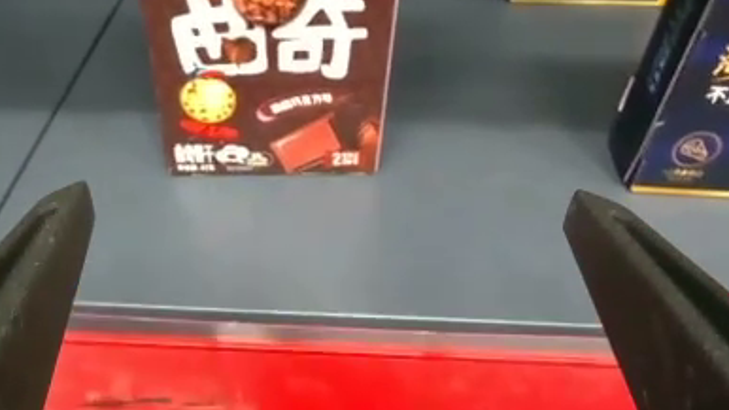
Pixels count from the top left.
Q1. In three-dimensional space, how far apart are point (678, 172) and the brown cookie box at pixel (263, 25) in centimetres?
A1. 17.7 cm

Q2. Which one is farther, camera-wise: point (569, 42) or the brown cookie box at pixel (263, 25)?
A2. point (569, 42)

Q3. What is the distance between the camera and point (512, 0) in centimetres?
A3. 41.1 cm

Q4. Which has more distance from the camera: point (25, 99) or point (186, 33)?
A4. point (25, 99)

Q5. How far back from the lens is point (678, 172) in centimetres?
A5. 26.7 cm

